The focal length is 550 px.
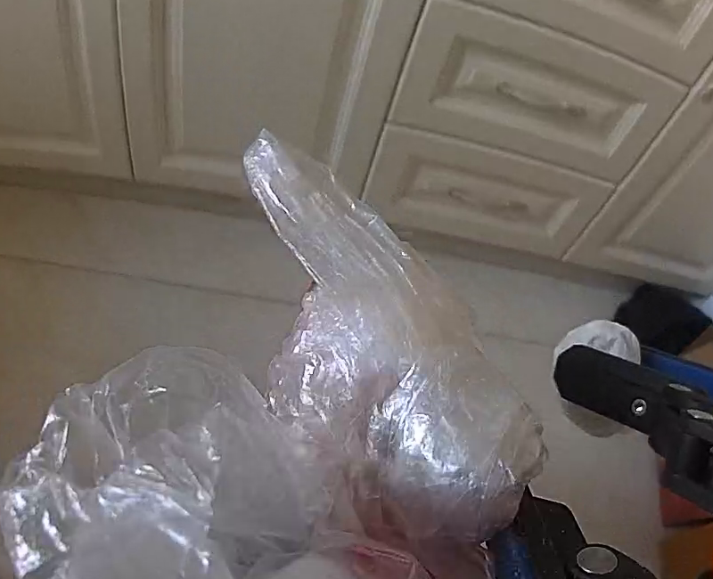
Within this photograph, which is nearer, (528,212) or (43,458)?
(43,458)

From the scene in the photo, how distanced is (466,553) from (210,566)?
5.1 cm

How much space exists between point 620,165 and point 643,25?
28.8 cm

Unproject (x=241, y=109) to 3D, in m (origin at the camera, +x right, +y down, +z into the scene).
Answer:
(-0.191, -0.297, 0.884)

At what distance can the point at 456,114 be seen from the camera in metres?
0.855

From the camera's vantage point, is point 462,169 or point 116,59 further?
point 462,169

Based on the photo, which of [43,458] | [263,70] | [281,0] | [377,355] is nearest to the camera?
[43,458]

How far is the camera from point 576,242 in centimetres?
108.6

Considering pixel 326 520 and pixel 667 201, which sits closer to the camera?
pixel 326 520

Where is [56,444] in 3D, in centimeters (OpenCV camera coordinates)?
(-4.9, 2.4, 7.9)

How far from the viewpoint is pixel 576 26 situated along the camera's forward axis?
0.681 meters

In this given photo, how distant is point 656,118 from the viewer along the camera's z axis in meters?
0.787

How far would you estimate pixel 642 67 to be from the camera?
2.345ft

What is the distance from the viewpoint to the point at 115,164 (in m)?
1.014

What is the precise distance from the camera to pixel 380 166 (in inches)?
38.28

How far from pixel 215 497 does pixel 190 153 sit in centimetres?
99.2

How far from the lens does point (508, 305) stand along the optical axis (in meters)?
1.089

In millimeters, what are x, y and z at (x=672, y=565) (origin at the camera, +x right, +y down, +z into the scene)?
(582, 508, 835)

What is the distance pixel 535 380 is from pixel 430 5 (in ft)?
2.246

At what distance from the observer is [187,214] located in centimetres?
103.6

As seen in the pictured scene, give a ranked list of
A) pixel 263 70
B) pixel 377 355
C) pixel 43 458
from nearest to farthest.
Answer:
pixel 43 458
pixel 377 355
pixel 263 70

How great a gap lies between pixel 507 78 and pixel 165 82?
0.539 metres

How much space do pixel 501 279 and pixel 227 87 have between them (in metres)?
0.644
